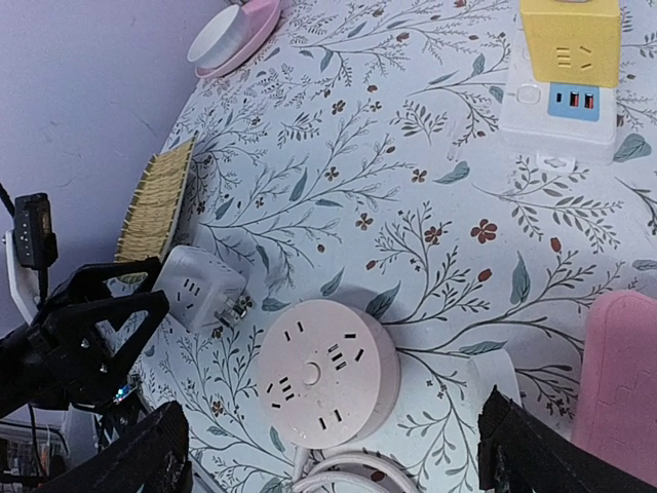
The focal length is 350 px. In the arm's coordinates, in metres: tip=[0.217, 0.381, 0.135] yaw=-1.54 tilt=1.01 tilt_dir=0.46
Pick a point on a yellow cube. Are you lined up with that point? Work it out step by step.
Yellow cube: pixel (573, 36)
Going straight down, the gripper lands at: (450, 402)
Gap right in the image ≈ 0.131 m
Gap up in the image ≈ 0.167 m
Image right, in the arm's axes = (cos(yaw), sin(yaw)) = (cos(-1.54), sin(-1.54)) = (0.031, -1.000)
Image up, in the arm's axes = (-sin(yaw), cos(yaw)) = (1.000, 0.031)
Move = gap right * image right + gap up * image up = 0.131 * (0.031, -1.000) + 0.167 * (1.000, 0.031) = (0.171, -0.126) m
Target = tip + move = (0.217, 0.381) + (0.171, -0.126) = (0.388, 0.255) m
Distance to move = sqrt(0.171^2 + (-0.126)^2) = 0.212 m
Lined up (within 0.02 m)? 0.212 >= 0.02, so no
